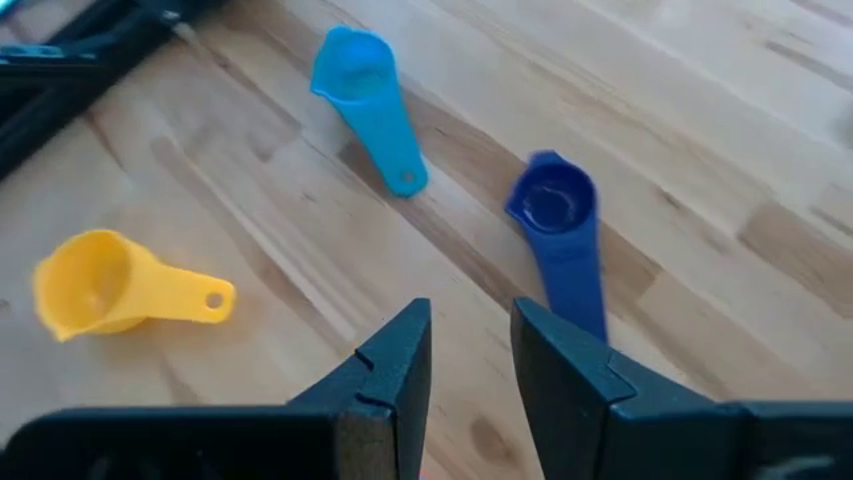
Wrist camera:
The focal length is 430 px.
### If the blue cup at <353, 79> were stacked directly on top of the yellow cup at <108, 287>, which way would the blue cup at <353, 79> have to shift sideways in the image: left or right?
left

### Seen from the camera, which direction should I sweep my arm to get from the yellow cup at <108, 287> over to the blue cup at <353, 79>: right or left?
right

